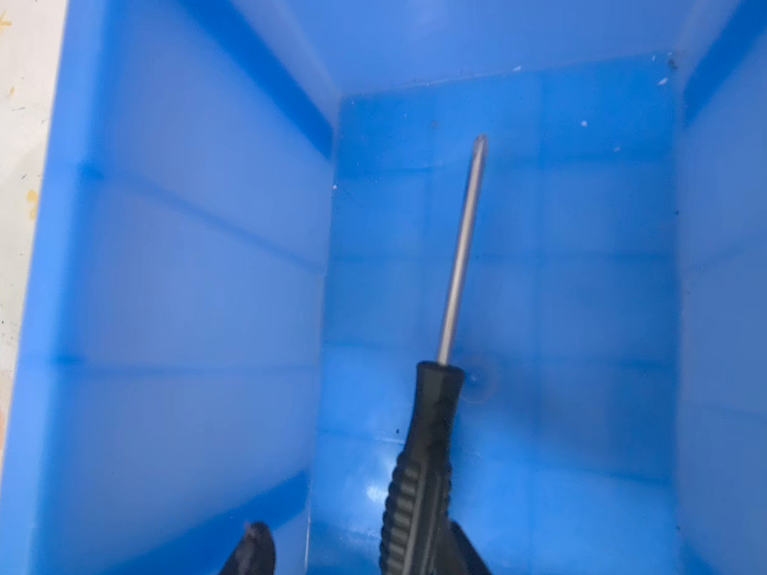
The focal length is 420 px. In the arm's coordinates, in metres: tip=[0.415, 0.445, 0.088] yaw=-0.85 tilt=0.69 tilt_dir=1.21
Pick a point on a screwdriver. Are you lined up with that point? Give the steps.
Screwdriver: at (432, 403)
Going straight down, the gripper lands at: (402, 481)
Gap right in the image ≈ 0.010 m
Gap up in the image ≈ 0.024 m
Image right, in the arm's axes = (cos(yaw), sin(yaw)) = (cos(-0.85), sin(-0.85)) = (0.660, -0.751)
Image up, in the arm's axes = (-sin(yaw), cos(yaw)) = (0.751, 0.660)
Move = gap right × image right + gap up × image up = 0.010 × (0.660, -0.751) + 0.024 × (0.751, 0.660) = (0.025, 0.008) m
New position = tip + move = (0.415, 0.445) + (0.025, 0.008) = (0.440, 0.453) m
Distance to move = √(0.025² + 0.008²) = 0.026 m
Lined up (within 0.02 m)? 0.026 ≥ 0.02, so no
